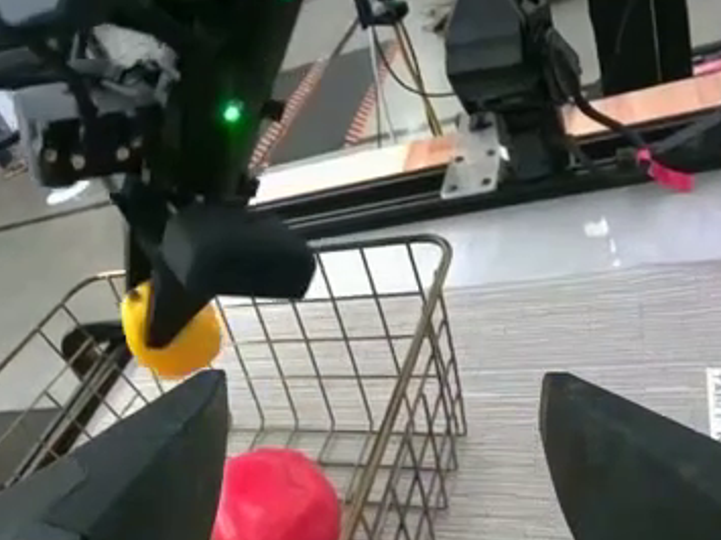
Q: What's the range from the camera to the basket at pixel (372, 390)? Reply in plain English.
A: The camera is 44.2 centimeters from the basket at pixel (372, 390).
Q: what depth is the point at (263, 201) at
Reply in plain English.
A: About 71.9 centimeters from the camera.
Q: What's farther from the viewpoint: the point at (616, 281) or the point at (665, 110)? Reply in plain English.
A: The farther one is the point at (665, 110).
